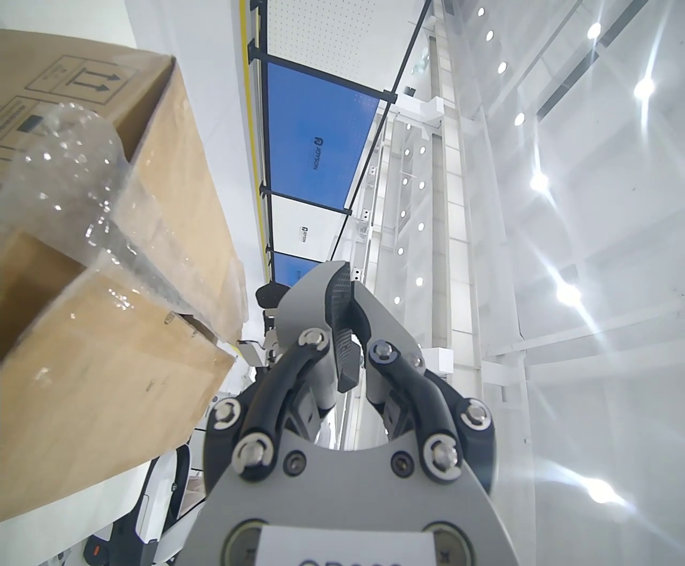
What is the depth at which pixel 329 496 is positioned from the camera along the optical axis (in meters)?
0.060

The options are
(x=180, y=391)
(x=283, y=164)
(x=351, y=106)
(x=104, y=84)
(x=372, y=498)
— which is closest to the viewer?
(x=372, y=498)

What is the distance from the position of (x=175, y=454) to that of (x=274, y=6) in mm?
2933

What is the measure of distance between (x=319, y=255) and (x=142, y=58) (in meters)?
4.028

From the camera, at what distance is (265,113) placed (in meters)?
2.215

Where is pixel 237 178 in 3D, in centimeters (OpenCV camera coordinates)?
(-100.6, -94.3, 227.0)

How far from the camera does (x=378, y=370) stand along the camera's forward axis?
8.9 cm

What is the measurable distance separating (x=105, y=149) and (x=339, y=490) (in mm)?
164

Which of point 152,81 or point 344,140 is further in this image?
point 344,140

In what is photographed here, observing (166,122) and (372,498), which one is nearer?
(372,498)

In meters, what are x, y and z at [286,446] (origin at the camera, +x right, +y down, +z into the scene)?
(-0.017, 0.045, 0.069)

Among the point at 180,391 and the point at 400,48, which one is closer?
the point at 180,391

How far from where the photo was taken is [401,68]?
1757 millimetres

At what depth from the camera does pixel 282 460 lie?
66 mm

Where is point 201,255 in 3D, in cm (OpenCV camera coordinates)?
(-11.7, -2.2, 20.0)

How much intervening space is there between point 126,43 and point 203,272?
299 millimetres

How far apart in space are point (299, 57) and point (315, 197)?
1381 mm

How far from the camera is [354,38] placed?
164.1 cm

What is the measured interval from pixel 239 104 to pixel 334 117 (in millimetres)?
762

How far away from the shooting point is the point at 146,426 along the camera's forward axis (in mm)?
179

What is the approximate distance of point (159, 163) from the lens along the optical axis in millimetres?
138

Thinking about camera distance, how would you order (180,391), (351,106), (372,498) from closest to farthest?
1. (372,498)
2. (180,391)
3. (351,106)

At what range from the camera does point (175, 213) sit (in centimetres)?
16.0
